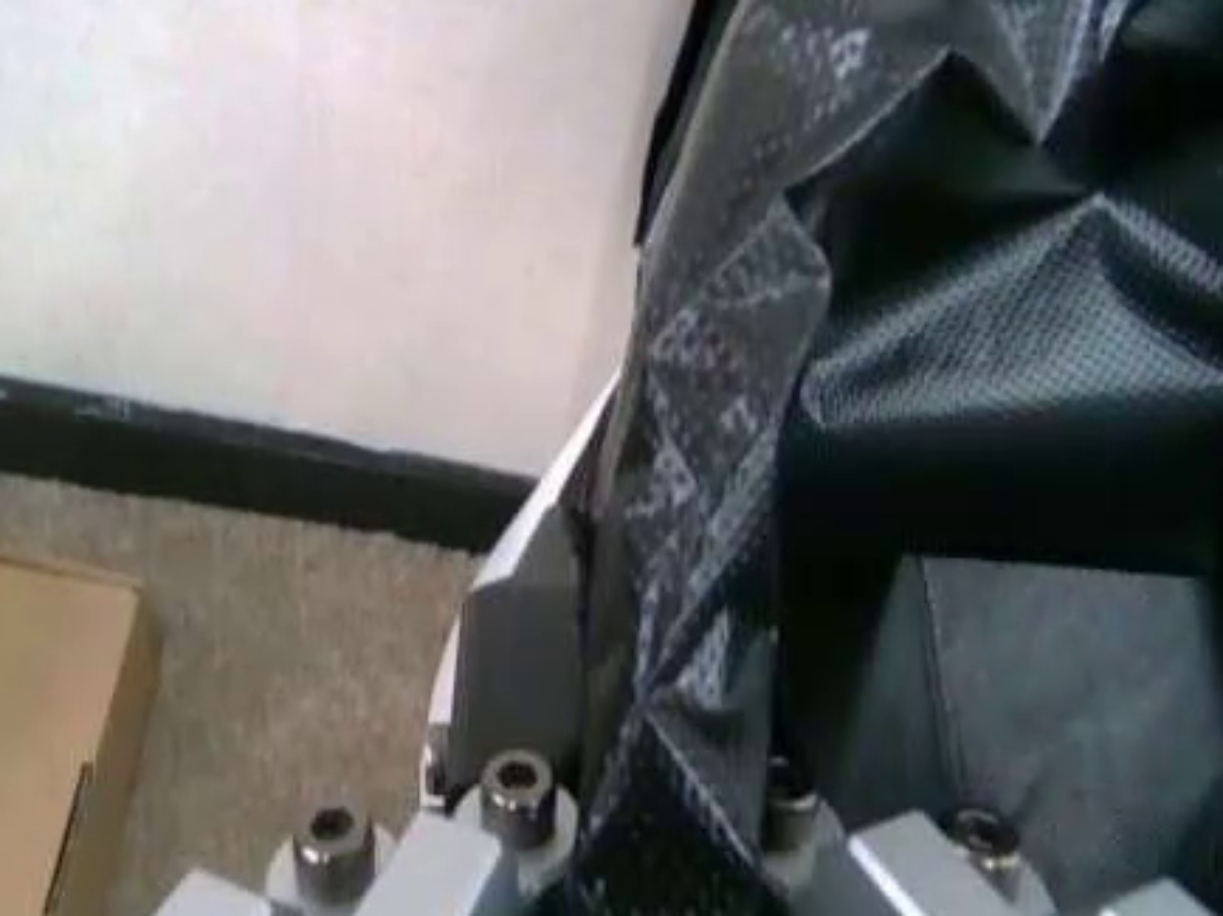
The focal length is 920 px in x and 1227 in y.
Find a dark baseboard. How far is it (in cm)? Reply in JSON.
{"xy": [1, 424], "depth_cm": 46.8}
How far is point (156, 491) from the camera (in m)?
0.499
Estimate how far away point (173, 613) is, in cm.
47.5
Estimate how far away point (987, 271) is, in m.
0.112
